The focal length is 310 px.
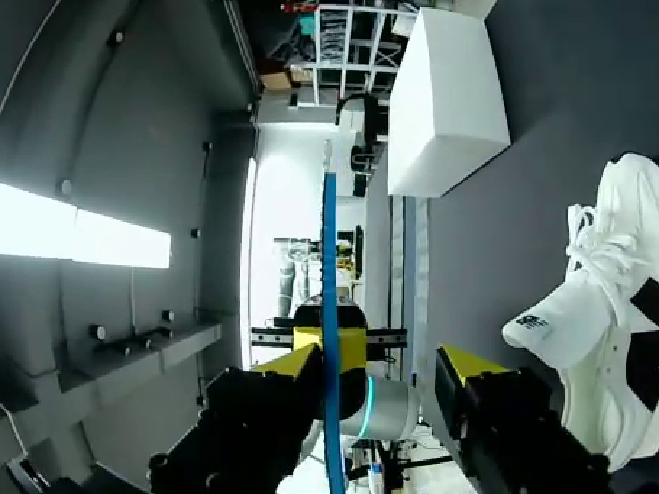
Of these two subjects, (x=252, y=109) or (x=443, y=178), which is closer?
(x=443, y=178)

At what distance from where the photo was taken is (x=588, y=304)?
0.148 meters

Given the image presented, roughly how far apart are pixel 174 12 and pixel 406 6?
2.733m

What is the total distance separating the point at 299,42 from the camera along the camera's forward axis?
3.126m

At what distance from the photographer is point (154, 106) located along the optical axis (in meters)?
3.073

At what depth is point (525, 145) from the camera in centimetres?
37.6

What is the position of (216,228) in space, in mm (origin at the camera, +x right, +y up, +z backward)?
(-1903, 296, -4856)

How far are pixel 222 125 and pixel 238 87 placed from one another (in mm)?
872

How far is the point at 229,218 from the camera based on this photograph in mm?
4866

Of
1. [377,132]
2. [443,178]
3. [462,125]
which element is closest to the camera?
[462,125]

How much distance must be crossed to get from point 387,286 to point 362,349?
4.705ft

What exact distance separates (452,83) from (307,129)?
15.615ft

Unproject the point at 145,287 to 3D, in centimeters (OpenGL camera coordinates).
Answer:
(-238.3, -52.8, -337.7)

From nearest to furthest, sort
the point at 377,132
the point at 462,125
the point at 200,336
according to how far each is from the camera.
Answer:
the point at 462,125
the point at 377,132
the point at 200,336

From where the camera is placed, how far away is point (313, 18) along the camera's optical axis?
2.686 metres

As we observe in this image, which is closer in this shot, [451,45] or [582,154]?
[582,154]

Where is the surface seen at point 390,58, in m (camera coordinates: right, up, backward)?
(0.773, 2.682, -3.677)

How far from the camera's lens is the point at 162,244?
2301 mm

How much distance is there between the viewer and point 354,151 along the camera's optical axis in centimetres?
364.2

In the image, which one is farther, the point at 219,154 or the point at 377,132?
the point at 219,154

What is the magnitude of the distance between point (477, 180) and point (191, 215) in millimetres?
4680

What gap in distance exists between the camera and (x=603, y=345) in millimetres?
134

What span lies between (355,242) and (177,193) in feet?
8.798
